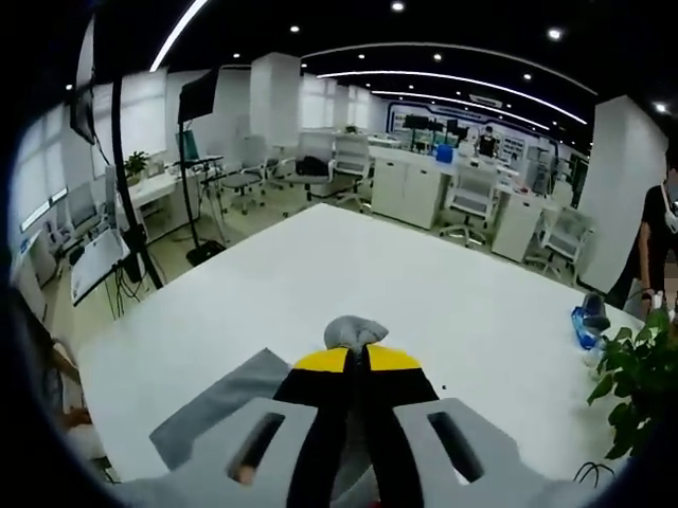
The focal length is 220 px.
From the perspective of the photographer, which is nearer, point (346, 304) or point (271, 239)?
point (346, 304)

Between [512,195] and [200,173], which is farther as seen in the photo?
[512,195]

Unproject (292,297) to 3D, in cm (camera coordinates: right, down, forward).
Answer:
(-13.7, 12.0, 51.6)

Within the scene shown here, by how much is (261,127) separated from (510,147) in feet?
20.45

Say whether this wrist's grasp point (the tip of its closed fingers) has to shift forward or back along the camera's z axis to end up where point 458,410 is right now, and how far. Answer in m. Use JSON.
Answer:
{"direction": "back", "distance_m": 0.077}

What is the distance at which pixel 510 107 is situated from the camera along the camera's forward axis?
3.99 meters

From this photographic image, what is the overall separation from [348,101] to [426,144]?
2.70m

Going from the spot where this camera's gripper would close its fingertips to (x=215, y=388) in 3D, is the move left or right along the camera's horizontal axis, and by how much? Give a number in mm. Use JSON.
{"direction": "left", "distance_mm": 252}

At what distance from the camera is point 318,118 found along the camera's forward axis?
507.2cm

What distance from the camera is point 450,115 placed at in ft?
17.48

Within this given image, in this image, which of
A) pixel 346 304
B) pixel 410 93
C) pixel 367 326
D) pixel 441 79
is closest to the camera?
pixel 367 326

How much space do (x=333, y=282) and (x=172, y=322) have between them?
1.418 feet

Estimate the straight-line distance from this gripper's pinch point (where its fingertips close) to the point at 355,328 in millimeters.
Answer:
11

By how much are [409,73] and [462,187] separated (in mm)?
3519

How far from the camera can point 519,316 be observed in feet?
1.55

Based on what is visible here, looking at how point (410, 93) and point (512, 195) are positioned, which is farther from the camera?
point (410, 93)

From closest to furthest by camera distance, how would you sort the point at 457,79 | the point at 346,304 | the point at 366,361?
the point at 366,361, the point at 346,304, the point at 457,79

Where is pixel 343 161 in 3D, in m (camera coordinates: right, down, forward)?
(-0.079, -1.053, 2.605)

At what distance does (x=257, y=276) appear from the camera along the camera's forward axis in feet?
1.86

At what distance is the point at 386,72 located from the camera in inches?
154.49

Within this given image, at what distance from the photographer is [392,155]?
107.11 inches

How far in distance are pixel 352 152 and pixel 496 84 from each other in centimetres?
362.8

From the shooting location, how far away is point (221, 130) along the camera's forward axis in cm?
350.1

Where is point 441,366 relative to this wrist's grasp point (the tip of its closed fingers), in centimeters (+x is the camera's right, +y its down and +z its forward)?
(16.8, 18.0, 24.4)

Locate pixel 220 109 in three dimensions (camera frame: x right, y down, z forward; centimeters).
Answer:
(-256.4, -274.0, 328.0)

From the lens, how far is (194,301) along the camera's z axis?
45.8 cm

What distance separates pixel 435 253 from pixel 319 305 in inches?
17.35
